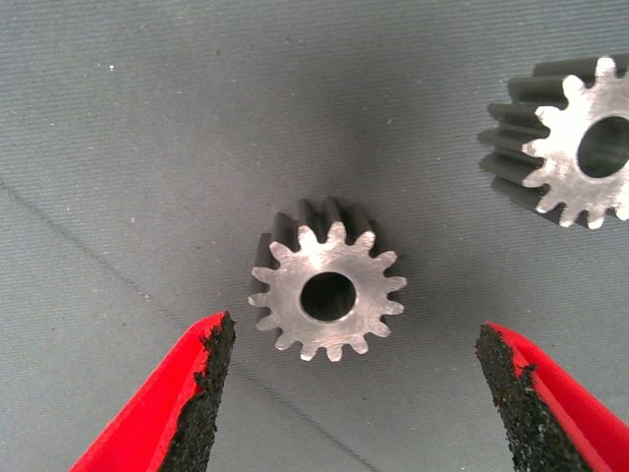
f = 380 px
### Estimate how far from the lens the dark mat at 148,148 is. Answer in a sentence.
Looking through the camera, the dark mat at 148,148 is about 4.2 in away.

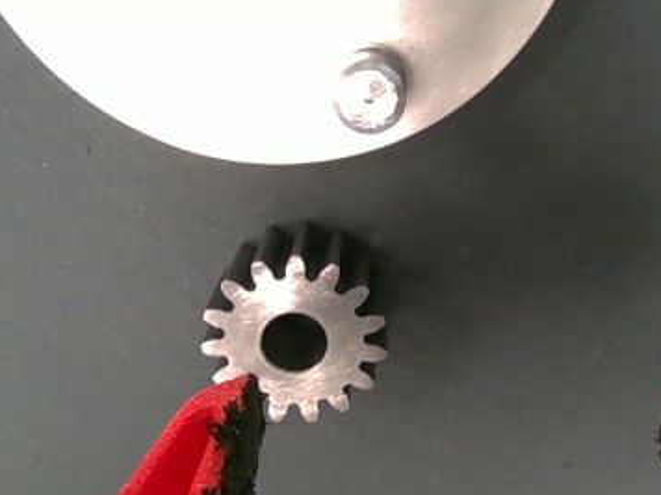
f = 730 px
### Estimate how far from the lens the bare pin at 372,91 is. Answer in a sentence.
Looking through the camera, the bare pin at 372,91 is about 5.3 in away.

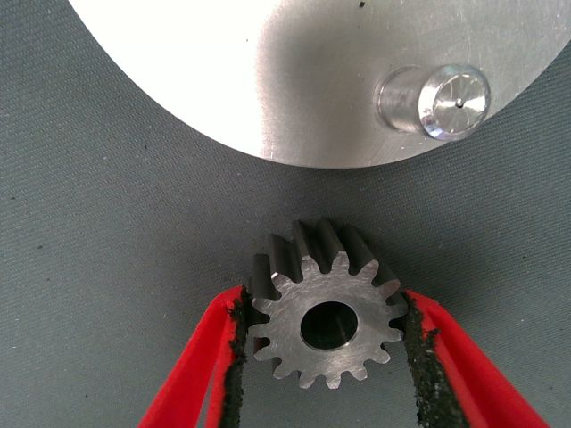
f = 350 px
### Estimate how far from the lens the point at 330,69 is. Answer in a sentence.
Looking through the camera, the point at 330,69 is about 3.4 in away.

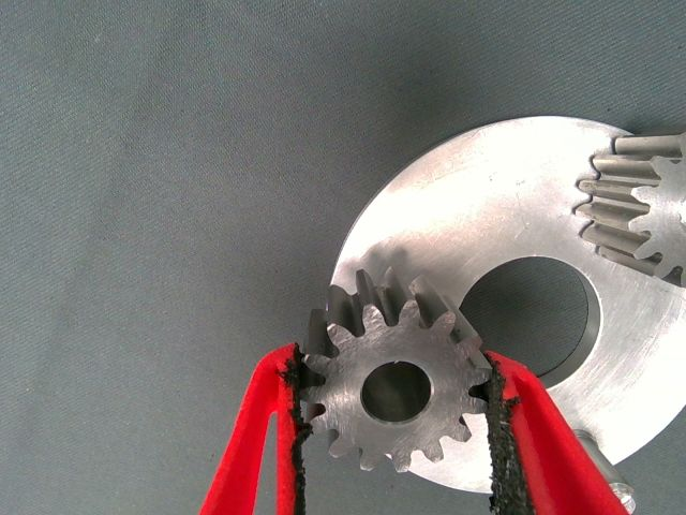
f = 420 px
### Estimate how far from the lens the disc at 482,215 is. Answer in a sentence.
Looking through the camera, the disc at 482,215 is about 5.2 in away.

